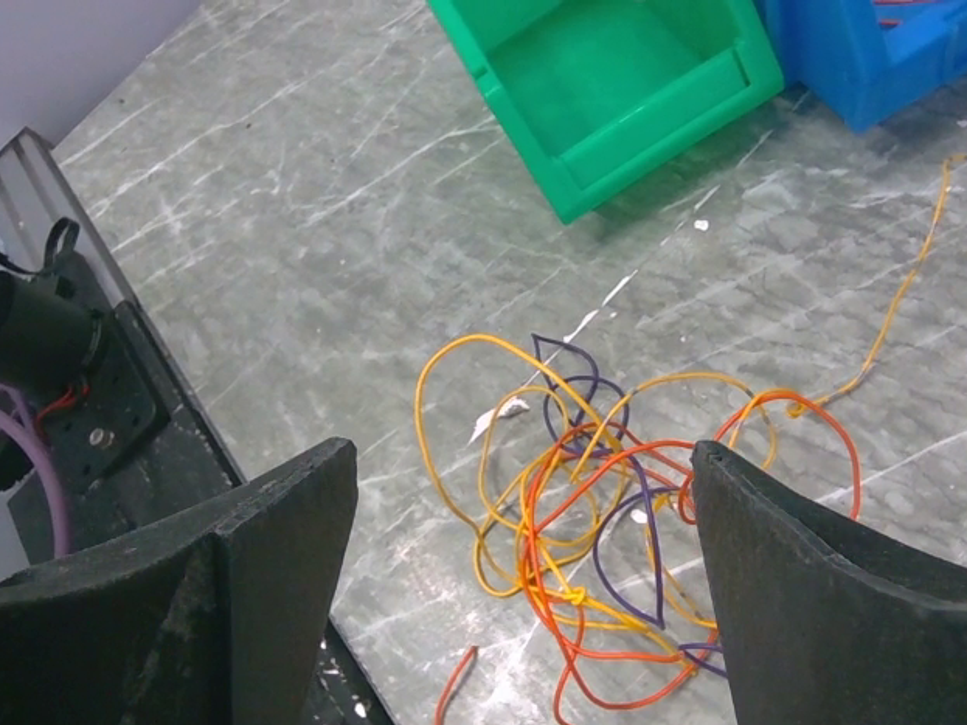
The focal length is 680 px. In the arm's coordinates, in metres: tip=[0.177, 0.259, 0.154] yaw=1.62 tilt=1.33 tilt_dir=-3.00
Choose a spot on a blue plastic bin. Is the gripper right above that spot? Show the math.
Blue plastic bin: at (874, 53)
Where the gripper would land: (656, 561)
Offset right in the image ≈ 0.111 m
Offset up in the image ≈ 0.174 m
Image right, in the arm's axes = (cos(yaw), sin(yaw)) = (cos(1.62), sin(1.62)) = (-0.049, 0.999)
Image up, in the arm's axes = (-sin(yaw), cos(yaw)) = (-0.999, -0.049)
Move = offset right * image right + offset up * image up = 0.111 * (-0.049, 0.999) + 0.174 * (-0.999, -0.049) = (-0.179, 0.102) m
New position = tip + move = (0.177, 0.259) + (-0.179, 0.102) = (-0.002, 0.361) m
Length of the move = sqrt((-0.179)^2 + 0.102^2) = 0.206 m
Lined up (within 0.02 m)? 0.206 >= 0.02, so no
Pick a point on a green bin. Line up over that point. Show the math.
Green bin: at (613, 78)
Where the gripper would land: (656, 561)
Offset right in the image ≈ -0.004 m
Offset up in the image ≈ 0.263 m
Image right, in the arm's axes = (cos(yaw), sin(yaw)) = (cos(1.62), sin(1.62)) = (-0.049, 0.999)
Image up, in the arm's axes = (-sin(yaw), cos(yaw)) = (-0.999, -0.049)
Move = offset right * image right + offset up * image up = -0.004 * (-0.049, 0.999) + 0.263 * (-0.999, -0.049) = (-0.263, -0.017) m
New position = tip + move = (0.177, 0.259) + (-0.263, -0.017) = (-0.086, 0.242) m
Length of the move = sqrt((-0.263)^2 + (-0.017)^2) = 0.264 m
Already lined up (within 0.02 m)? 0.264 >= 0.02, so no
